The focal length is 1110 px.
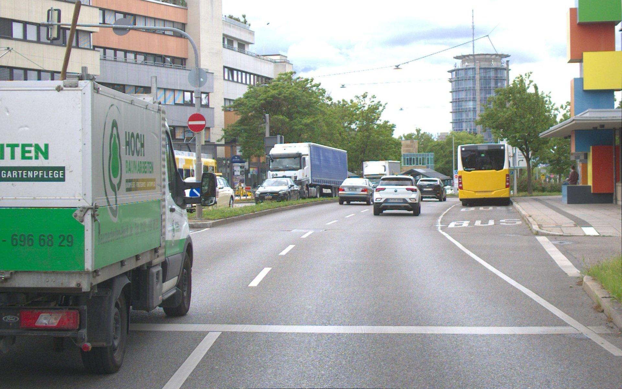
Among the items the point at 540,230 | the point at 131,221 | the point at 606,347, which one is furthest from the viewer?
the point at 540,230

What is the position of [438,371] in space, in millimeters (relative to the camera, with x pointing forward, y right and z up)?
(8739, 1022, -1416)

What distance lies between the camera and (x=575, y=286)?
49.3 ft

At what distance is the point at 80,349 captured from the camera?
23.7 feet

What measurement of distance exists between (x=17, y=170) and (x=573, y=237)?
20.8 meters

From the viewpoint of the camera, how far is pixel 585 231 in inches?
1064

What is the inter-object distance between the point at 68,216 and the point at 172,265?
421 centimetres

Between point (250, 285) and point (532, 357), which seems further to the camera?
point (250, 285)

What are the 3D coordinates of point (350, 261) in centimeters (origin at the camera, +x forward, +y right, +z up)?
(1913, 71, -121)

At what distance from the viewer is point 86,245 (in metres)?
6.75

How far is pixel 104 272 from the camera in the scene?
717cm

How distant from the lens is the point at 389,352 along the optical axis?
9.67m

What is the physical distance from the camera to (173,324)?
36.2 feet

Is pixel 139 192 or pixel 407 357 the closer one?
pixel 139 192

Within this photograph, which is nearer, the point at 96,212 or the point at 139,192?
the point at 96,212

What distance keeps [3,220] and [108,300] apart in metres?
1.44

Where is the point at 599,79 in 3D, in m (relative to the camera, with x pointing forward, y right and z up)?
(47.47, 12.43, 4.73)

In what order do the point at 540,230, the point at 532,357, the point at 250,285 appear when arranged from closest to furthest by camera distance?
the point at 532,357
the point at 250,285
the point at 540,230

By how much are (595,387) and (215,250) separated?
14.0 meters

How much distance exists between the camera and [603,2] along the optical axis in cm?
4704

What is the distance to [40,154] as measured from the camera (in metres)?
6.26

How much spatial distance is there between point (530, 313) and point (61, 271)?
23.2 feet

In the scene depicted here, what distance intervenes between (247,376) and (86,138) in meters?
2.60
